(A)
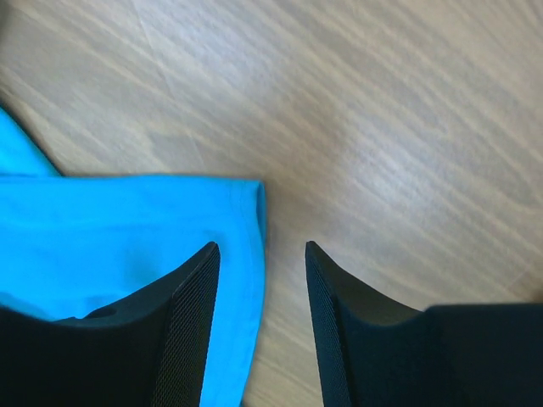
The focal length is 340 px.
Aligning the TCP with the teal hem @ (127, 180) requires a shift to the left.
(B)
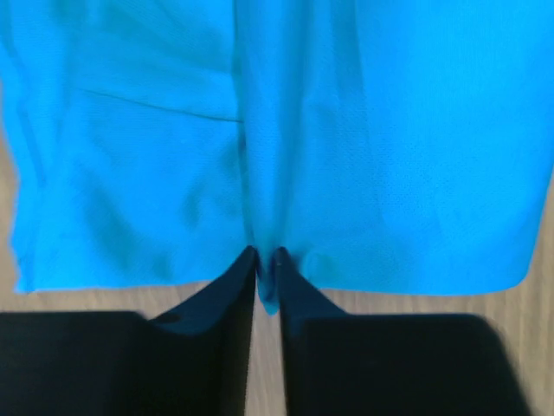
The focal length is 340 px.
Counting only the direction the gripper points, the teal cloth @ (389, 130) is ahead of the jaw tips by 5 cm.
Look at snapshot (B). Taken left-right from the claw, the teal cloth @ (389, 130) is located 6 cm right.
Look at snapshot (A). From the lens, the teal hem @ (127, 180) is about 19 cm away.
